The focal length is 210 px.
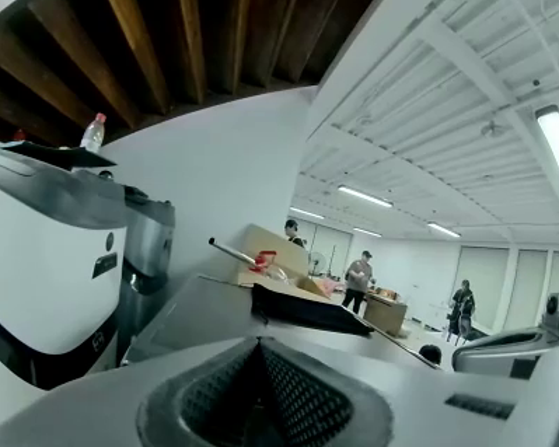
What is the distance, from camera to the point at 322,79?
1.65m

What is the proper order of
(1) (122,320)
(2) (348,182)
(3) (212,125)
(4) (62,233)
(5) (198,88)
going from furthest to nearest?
(2) (348,182) → (3) (212,125) → (5) (198,88) → (1) (122,320) → (4) (62,233)

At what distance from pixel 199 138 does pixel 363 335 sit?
63.73 inches

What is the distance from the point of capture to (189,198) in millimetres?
1509

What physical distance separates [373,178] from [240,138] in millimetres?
2718

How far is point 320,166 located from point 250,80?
2.27 metres

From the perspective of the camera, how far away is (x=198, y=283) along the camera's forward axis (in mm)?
596

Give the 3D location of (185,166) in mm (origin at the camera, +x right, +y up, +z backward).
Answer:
(-705, 446, -1487)

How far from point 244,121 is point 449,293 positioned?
5.83m

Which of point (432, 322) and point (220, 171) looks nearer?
point (220, 171)

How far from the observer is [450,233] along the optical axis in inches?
173.69

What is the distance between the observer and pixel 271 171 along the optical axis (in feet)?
5.61

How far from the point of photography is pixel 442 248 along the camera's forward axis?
190.25 inches

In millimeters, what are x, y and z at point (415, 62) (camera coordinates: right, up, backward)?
(1079, 1251, -1302)

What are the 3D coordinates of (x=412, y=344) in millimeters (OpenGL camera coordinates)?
(2724, -2364, -3567)

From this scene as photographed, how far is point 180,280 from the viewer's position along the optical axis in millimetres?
1494

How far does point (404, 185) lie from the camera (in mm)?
3429

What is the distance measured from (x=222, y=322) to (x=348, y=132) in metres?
2.67

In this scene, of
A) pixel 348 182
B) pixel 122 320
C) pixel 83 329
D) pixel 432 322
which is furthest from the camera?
pixel 432 322

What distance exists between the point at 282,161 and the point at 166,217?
1054 mm

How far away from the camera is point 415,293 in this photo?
194.57 inches

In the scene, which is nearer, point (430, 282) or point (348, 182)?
point (348, 182)

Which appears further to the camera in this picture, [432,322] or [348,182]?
[432,322]
